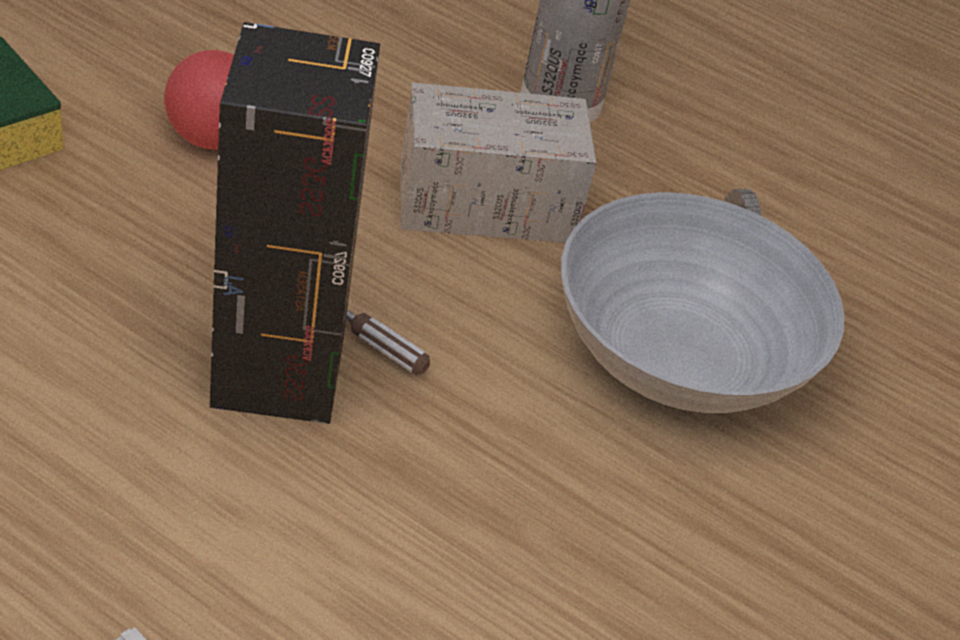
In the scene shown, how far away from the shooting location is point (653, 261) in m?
0.953

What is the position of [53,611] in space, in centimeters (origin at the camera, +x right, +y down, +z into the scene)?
(-21.4, 14.6, 72.6)

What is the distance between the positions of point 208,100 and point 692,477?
396 mm

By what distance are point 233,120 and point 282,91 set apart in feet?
0.090

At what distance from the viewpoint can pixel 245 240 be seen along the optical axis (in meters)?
0.742

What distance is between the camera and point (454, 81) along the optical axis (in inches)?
43.18

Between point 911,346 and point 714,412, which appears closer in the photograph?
point 714,412

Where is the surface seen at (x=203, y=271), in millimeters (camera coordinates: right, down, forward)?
(-174, -31, 912)

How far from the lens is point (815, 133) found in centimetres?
112.1

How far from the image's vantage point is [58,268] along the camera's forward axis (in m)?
0.895

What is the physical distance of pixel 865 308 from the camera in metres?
0.984

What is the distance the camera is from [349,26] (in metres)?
1.127

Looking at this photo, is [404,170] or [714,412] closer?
[714,412]

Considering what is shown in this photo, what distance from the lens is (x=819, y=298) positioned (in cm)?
91.1

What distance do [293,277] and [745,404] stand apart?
272mm

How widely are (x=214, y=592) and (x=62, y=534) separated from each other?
8.7 cm

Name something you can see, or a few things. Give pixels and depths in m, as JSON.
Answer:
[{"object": "screwdriver", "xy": [389, 343], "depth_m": 0.873}]

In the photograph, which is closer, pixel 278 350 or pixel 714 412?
pixel 278 350
